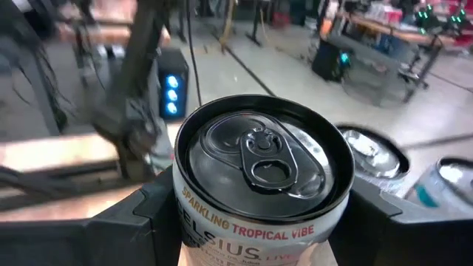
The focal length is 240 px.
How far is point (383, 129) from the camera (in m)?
2.340
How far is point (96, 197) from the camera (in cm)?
43.7
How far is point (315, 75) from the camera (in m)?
3.291
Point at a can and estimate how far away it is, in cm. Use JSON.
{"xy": [263, 166], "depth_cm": 7.2}
